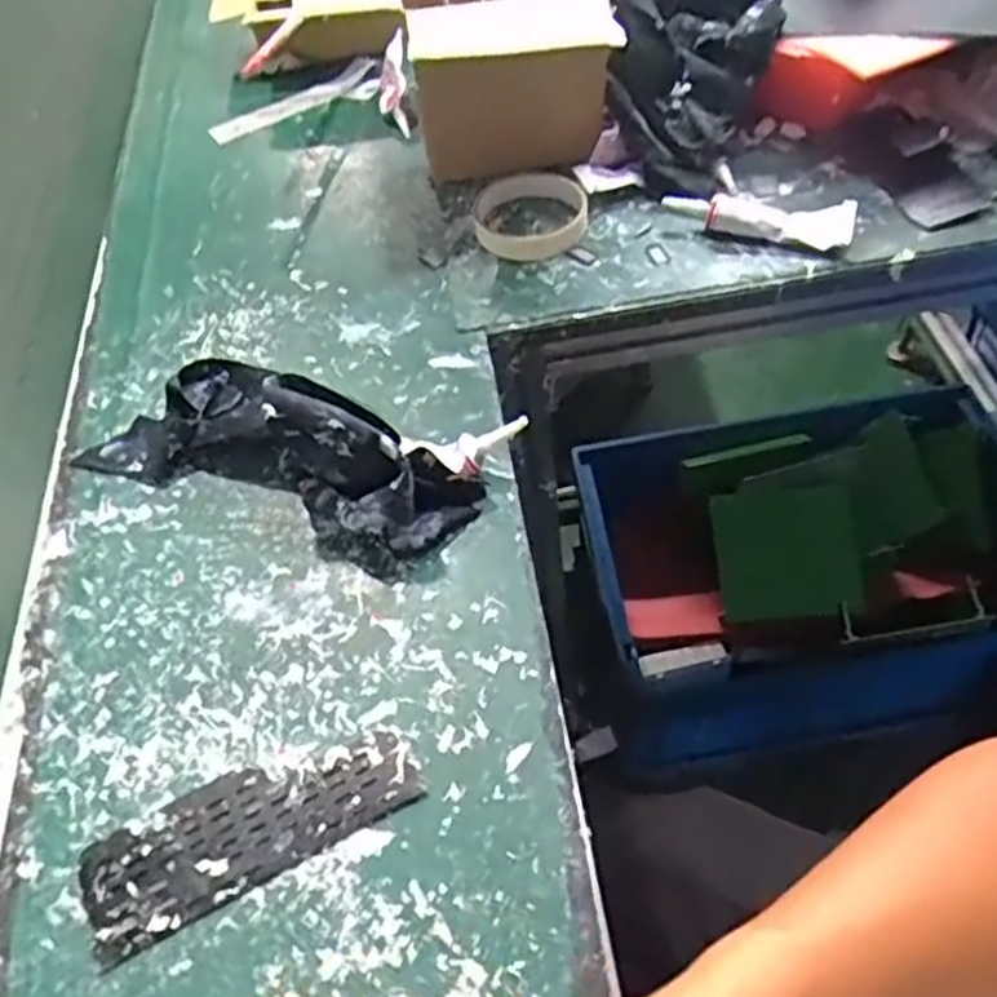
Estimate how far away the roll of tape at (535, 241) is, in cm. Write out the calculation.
Edge pixels: (472, 216), (587, 216)
Actual size ≈ 8.7 cm
Apparent size = 587 - 472 = 115 px
Focal length ≈ 890 px
Depth = focal length * actual size / apparent size = 890 * 8.7 / 115 = 67.3 cm
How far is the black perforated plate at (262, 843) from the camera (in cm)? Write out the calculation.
Edge pixels: (88, 918), (403, 746)
Actual size ≈ 16.9 cm
Apparent size = sqrt((403 - 88)^2 + (918 - 746)^2) = 359 px
Depth = focal length * actual size / apparent size = 890 * 16.9 / 359 = 41.9 cm
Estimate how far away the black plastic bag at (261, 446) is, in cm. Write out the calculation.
Edge pixels: (72, 462), (483, 500)
Actual size ≈ 24.4 cm
Apparent size = sqrt((483 - 72)^2 + (500 - 462)^2) = 413 px
Depth = focal length * actual size / apparent size = 890 * 24.4 / 413 = 52.6 cm
